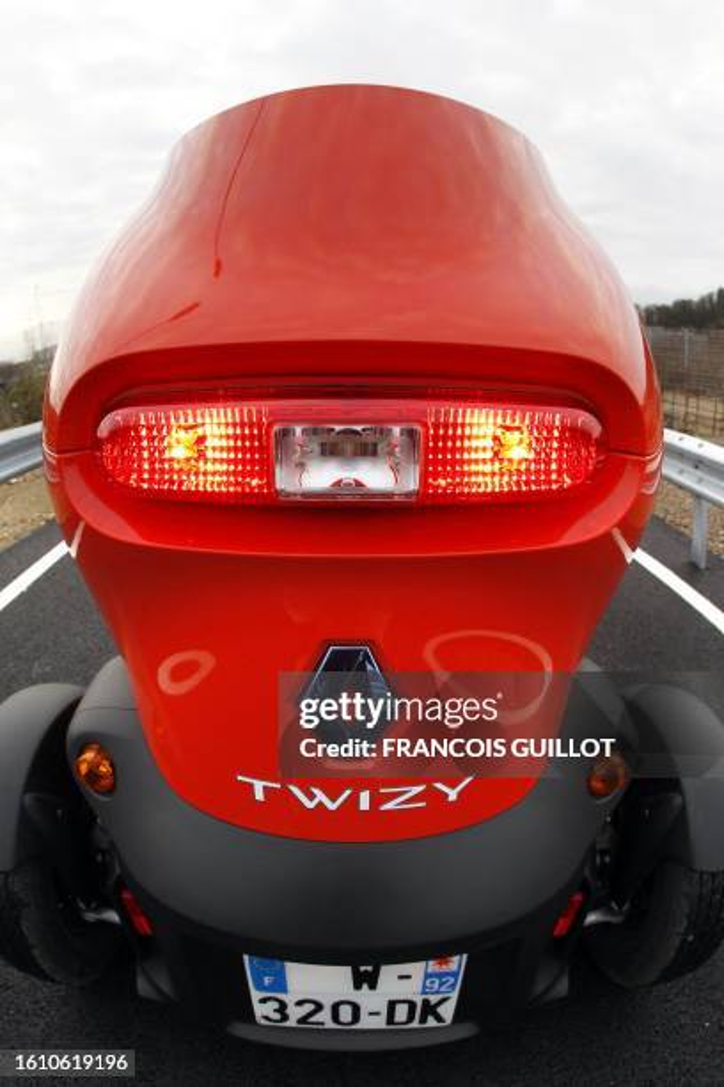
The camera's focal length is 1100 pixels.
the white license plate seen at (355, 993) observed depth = 1.43 meters.
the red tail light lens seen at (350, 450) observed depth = 1.18 meters.
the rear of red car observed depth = 1.21 meters.
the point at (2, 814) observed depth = 1.57 meters.
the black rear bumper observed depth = 1.35 meters.
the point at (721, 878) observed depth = 1.56 meters.
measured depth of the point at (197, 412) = 1.19 meters.
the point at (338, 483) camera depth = 1.18 meters.
